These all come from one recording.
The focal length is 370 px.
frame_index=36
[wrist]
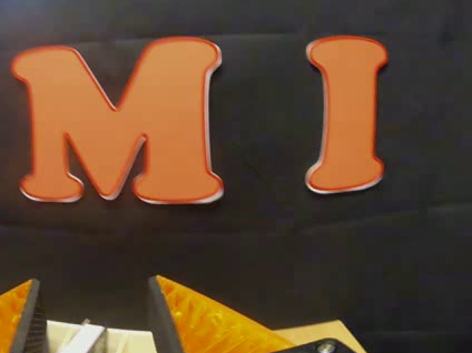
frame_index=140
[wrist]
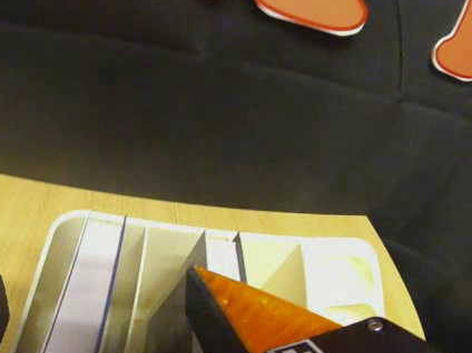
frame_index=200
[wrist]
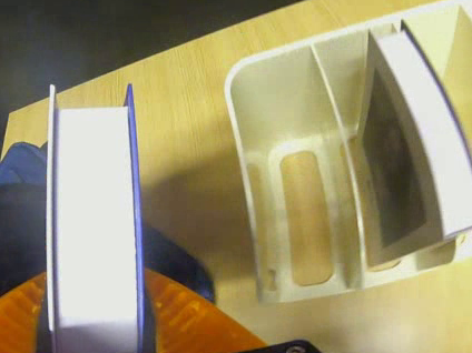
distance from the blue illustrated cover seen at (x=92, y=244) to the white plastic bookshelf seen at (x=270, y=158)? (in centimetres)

36.4cm.

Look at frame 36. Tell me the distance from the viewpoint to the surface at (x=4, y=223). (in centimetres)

59.3cm.

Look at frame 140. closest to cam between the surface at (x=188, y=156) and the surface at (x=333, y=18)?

The surface at (x=333, y=18).

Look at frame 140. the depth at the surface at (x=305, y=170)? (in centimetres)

61.1cm.

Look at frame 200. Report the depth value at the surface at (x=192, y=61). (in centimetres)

57.6cm.

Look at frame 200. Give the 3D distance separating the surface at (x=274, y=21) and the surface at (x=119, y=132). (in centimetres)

50.6cm.

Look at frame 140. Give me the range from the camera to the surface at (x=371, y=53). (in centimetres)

43.2cm.

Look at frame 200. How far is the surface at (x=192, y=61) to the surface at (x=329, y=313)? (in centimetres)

48.4cm.

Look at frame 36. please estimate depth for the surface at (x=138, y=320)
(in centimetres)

69.9cm.

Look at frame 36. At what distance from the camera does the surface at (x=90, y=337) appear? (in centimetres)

36.3cm.

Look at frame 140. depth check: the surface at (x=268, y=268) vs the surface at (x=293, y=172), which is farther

The surface at (x=293, y=172).

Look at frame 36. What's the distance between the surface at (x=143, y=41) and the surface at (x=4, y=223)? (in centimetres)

48.1cm.

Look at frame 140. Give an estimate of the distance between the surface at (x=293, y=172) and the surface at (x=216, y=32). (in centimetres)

31.3cm.

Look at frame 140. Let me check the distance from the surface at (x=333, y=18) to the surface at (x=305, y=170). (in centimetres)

30.0cm.

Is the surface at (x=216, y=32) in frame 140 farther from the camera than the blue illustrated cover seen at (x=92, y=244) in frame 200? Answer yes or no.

Yes.

